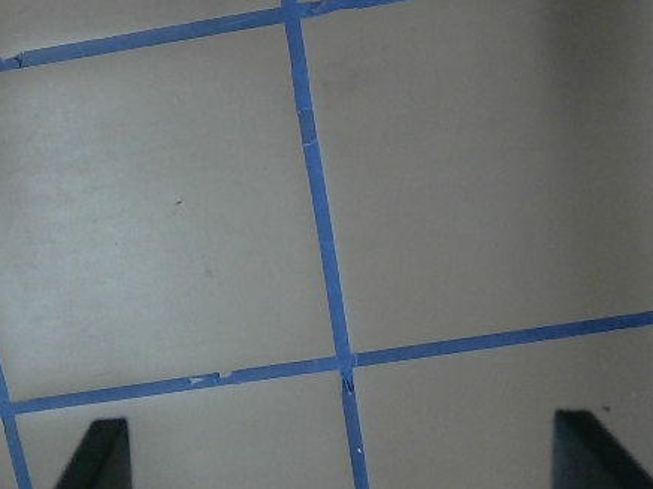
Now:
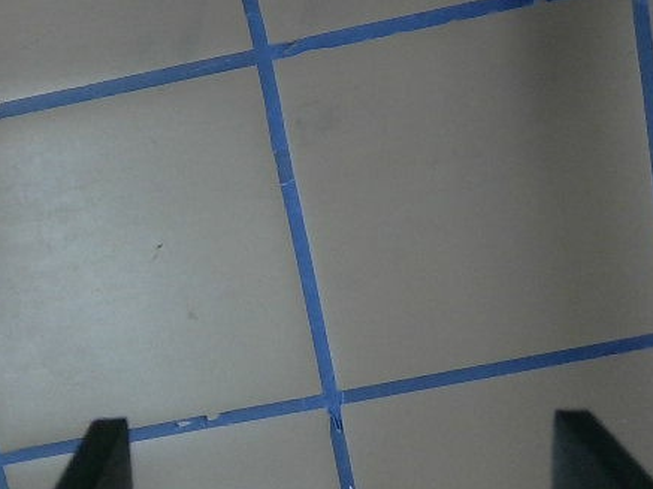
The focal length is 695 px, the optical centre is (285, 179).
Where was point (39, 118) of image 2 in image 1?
[63, 69]
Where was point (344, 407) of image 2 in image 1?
[356, 370]
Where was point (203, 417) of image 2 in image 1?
[216, 375]
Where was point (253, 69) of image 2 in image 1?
[280, 27]
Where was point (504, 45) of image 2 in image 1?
[534, 12]
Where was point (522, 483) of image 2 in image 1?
[529, 453]
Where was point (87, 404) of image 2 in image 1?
[100, 357]
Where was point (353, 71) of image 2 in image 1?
[381, 32]
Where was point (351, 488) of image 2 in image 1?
[360, 450]
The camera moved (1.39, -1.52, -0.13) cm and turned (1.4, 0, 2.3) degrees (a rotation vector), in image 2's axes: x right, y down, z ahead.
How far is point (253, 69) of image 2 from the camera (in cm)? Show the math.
Match in image 1: (280, 27)
Lens distortion: small
Corrected for the turn = (280, 27) rotated by (-1.4, 0, -2.3) degrees = (274, 45)
Parallax in y = 45 - 69 = -24 px
Pixels from centre = 45 - 179 = -134 px
Depth = (focal length * move down - pixels from centre * move ahead) / parallax = (695 * (-1.52) - (-134) * (-0.13)) / (-24) = (-1056.4 - 17.42) / (-24) = -1073.82 / (-24) = 44.7 cm
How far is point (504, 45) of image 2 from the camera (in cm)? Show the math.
Match in image 1: (534, 12)
Lens distortion: small
Corrected for the turn = (534, 12) rotated by (-1.4, 0, -2.3) degrees = (526, 20)
Parallax in y = 20 - 45 = -25 px
Pixels from centre = 20 - 179 = -159 px
Depth = (focal length * move down - pixels from centre * move ahead) / parallax = (695 * (-1.52) - (-159) * (-0.13)) / (-25) = (-1056.4 - 20.67) / (-25) = -1077.07 / (-25) = 43.1 cm
